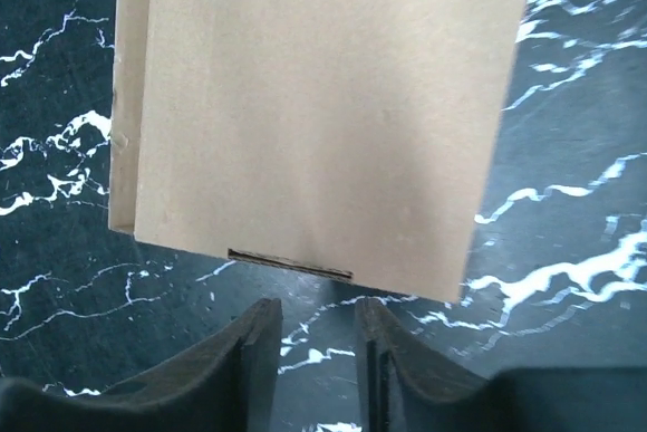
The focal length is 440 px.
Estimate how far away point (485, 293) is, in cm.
19.5
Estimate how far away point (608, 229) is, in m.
0.183
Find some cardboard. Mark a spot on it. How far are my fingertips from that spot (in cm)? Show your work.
Where the fingertips would meet: pixel (314, 305), depth ≈ 14.9 cm
Cardboard: pixel (317, 123), depth ≈ 15.7 cm
Forward = object depth - fingertip depth = 15.7 - 14.9 = 0.8 cm
Right of the fingertips ≈ 0.0 cm
Down from the fingertips ≈ -6.4 cm
Total distance = √(forward² + right² + down²) = √(0.8² + 0.0² + (-6.4)²) = 6.4 cm
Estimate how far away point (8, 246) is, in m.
0.223
